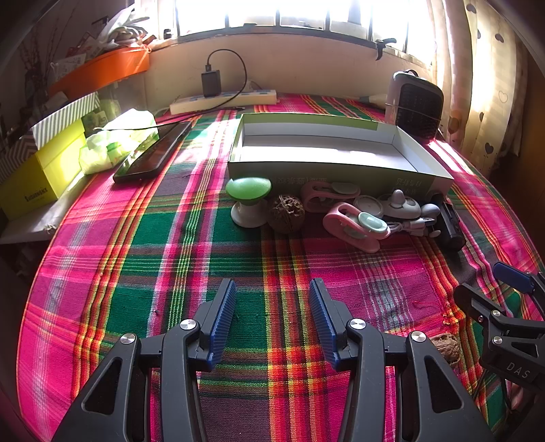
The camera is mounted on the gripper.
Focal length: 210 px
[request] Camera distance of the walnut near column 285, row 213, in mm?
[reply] 144
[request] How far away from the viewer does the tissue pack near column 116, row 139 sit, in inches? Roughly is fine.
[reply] 9
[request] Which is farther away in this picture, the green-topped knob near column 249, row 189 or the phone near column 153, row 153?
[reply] phone
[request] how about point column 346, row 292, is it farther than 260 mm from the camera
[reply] no
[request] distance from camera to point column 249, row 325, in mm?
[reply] 112
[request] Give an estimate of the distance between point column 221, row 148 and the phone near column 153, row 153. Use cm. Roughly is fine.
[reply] 10
